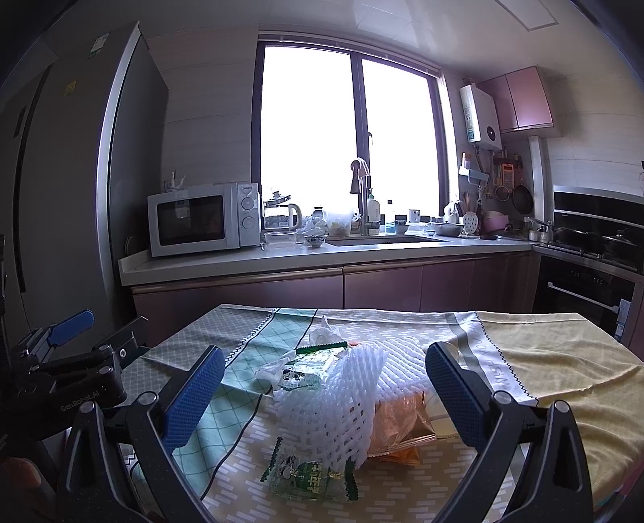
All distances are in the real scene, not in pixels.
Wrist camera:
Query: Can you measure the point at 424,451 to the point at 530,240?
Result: roughly 1959 mm
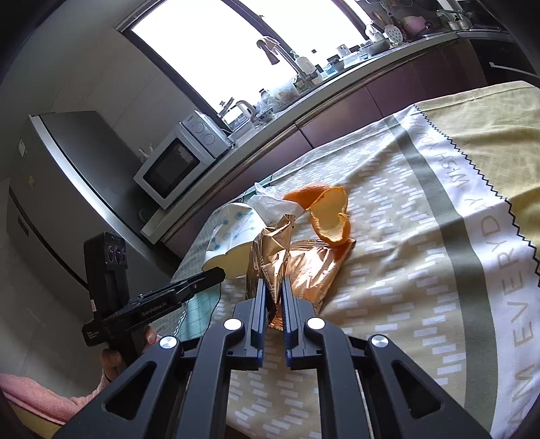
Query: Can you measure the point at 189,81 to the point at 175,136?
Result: roughly 638 mm
